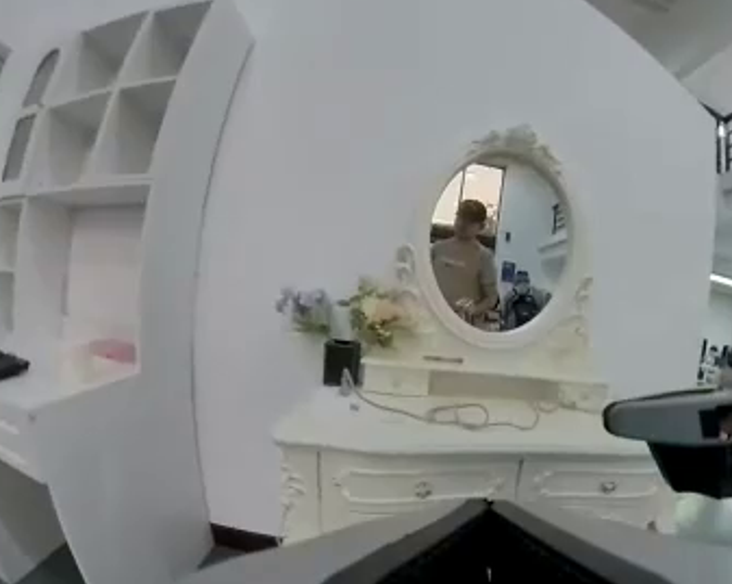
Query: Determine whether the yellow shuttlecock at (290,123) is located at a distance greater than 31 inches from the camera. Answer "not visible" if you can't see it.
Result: not visible
